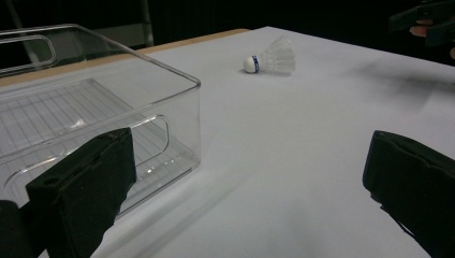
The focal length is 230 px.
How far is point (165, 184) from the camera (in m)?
0.18
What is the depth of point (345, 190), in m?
0.19
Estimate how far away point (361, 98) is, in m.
0.33
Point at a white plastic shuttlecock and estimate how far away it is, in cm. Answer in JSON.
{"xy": [275, 61], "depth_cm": 38.8}
